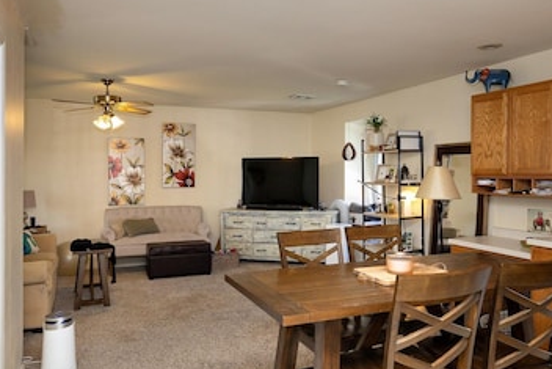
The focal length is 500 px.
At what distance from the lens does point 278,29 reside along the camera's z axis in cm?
376

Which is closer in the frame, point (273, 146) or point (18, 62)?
point (18, 62)

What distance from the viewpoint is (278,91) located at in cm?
640

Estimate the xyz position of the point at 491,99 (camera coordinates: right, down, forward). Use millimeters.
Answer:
(1860, -724, 4245)

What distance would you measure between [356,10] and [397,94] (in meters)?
2.98

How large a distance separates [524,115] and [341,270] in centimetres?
238

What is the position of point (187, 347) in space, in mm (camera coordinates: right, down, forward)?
(-701, 1311, 4010)

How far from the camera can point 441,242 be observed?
505 centimetres

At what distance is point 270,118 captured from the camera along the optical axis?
850 centimetres

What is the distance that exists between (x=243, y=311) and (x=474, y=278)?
3.63 m

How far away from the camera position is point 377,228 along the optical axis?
10.5 ft

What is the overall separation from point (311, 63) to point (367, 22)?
4.25 feet

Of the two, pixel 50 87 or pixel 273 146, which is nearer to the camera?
pixel 50 87

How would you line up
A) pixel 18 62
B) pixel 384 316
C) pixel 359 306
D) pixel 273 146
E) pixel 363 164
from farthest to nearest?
1. pixel 273 146
2. pixel 363 164
3. pixel 18 62
4. pixel 384 316
5. pixel 359 306

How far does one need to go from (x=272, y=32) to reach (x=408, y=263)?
221 cm

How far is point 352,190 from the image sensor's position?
23.8 ft

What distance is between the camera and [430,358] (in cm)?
211

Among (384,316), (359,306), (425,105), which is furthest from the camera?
(425,105)

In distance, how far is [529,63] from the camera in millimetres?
4298

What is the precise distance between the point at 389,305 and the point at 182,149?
6.55m

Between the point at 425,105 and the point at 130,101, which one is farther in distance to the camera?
the point at 130,101

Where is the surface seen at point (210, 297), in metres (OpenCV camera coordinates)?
(-0.72, 1.27, 5.63)

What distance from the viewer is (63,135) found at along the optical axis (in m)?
7.48
